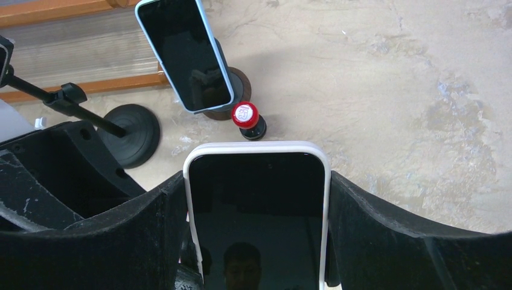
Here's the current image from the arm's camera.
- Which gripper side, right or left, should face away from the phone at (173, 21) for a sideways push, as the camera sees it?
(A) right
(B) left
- A
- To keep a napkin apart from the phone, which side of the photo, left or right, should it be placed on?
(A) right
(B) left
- A
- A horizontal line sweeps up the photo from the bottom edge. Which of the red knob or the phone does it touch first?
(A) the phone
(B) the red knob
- B
